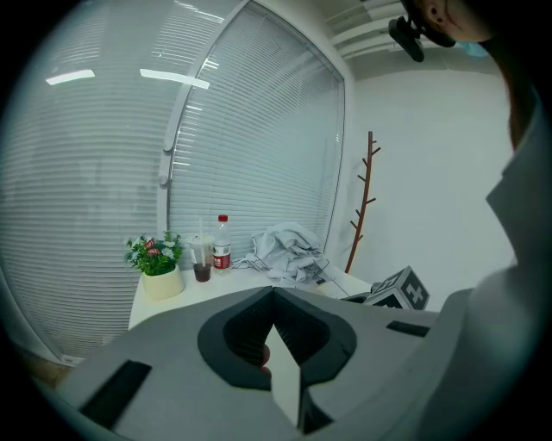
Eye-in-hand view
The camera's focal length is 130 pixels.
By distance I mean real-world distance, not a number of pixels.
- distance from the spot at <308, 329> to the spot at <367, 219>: 124 centimetres
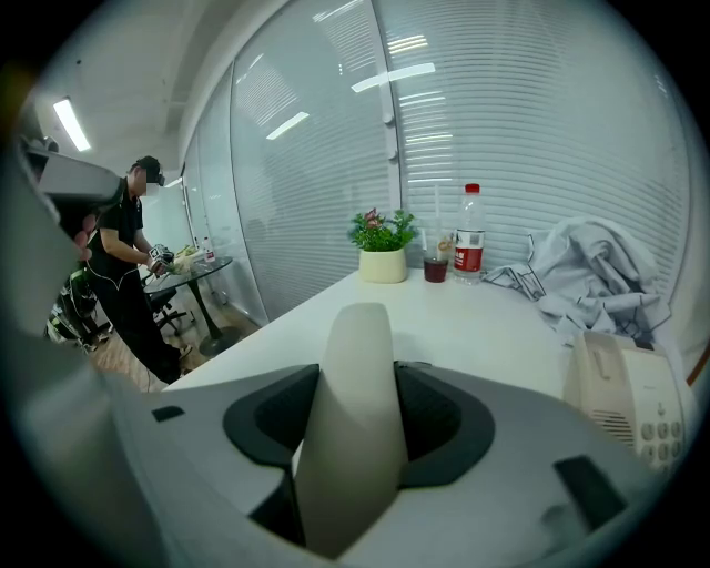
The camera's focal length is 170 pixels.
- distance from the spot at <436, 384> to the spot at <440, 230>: 35 centimetres
